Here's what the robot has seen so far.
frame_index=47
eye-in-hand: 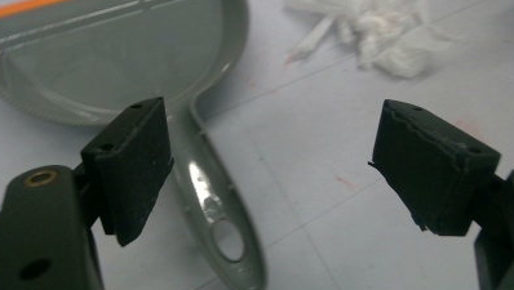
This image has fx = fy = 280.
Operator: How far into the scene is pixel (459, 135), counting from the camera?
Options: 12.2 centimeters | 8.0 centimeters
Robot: 8.0 centimeters
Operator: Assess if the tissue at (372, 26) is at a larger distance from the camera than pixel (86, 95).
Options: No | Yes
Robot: Yes
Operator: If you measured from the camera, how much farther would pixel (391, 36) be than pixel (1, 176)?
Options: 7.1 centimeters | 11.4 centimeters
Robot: 7.1 centimeters
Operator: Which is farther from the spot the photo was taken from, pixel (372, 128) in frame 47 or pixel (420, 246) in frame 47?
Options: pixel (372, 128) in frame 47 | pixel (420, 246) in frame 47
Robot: pixel (372, 128) in frame 47
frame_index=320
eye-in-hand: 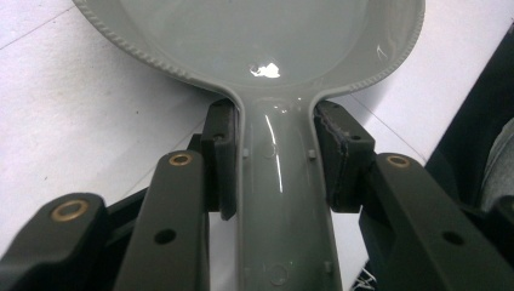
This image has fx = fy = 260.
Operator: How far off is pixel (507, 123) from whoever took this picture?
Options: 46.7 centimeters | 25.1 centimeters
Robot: 25.1 centimeters
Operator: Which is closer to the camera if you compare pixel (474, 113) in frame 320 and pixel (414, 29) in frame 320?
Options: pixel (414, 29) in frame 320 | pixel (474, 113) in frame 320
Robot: pixel (414, 29) in frame 320
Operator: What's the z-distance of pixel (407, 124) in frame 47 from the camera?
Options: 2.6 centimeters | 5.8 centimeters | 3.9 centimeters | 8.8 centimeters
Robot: 8.8 centimeters
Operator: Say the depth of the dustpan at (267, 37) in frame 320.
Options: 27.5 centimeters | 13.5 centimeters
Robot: 13.5 centimeters
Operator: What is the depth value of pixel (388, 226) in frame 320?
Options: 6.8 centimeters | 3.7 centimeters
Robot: 6.8 centimeters
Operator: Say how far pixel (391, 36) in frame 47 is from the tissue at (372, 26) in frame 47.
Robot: 2.4 centimeters.
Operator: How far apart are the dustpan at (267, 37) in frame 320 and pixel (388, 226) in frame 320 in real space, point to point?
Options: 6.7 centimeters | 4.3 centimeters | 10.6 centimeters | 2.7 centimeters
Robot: 10.6 centimeters
